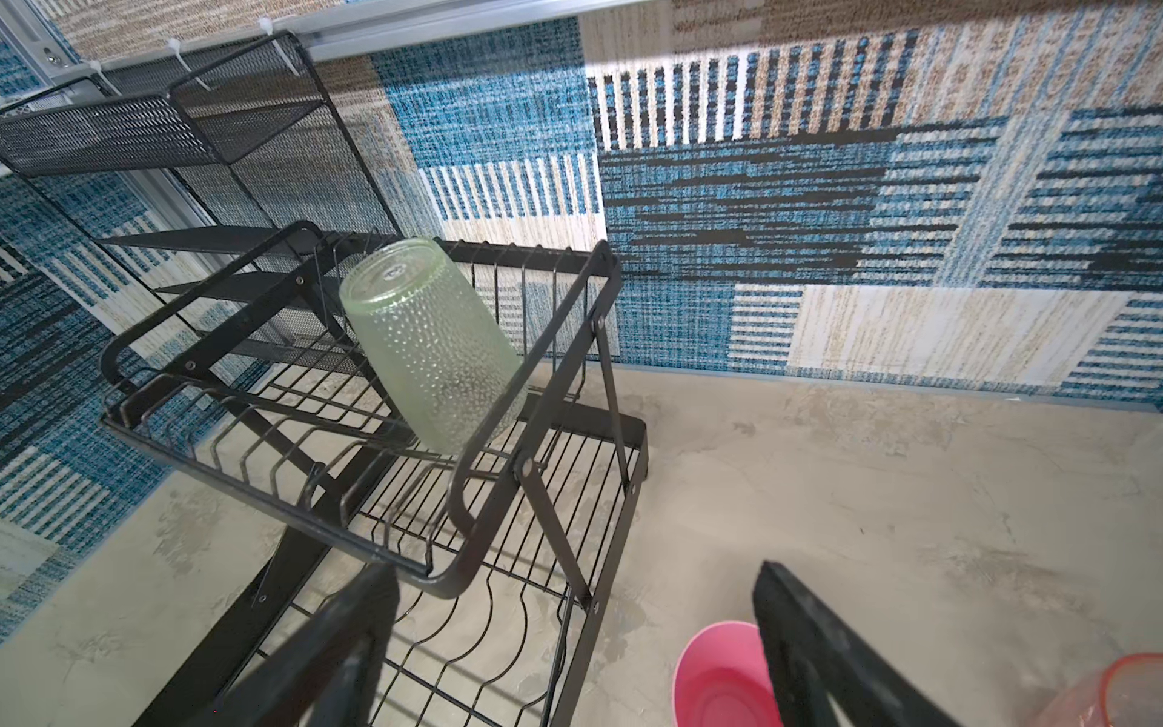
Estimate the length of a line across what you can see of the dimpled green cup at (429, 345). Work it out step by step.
Physical size ≈ 6.5 cm
Opposite edges: (379, 379), (487, 306)
Apparent size = sqrt((487 - 379)^2 + (379 - 306)^2) = 130 px
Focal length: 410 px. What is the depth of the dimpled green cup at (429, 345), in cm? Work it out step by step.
Depth = focal length * physical size / apparent size = 410 * 6.5 / 130 = 20.5 cm
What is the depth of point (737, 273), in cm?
44.9
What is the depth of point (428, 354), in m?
0.202
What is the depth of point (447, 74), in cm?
39.3
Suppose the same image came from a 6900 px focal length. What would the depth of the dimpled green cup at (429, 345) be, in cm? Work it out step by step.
Depth = focal length * physical size / apparent size = 6900 * 6.5 / 130 = 345.0 cm
